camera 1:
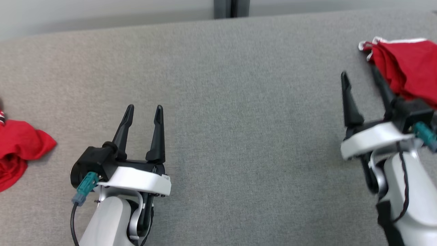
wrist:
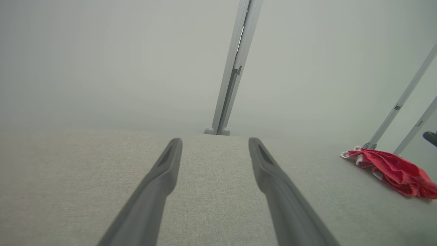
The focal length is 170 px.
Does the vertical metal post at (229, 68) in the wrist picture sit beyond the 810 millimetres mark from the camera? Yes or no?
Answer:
no
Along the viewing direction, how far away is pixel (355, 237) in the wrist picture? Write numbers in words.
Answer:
two hundred nine millimetres
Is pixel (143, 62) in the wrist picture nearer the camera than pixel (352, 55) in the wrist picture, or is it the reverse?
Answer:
pixel (143, 62) in the wrist picture
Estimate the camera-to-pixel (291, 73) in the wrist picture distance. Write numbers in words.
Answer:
six hundred sixty-one millimetres
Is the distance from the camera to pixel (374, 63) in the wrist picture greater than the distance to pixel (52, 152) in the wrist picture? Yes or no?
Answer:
yes
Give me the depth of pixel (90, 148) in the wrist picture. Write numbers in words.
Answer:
two hundred sixty-three millimetres
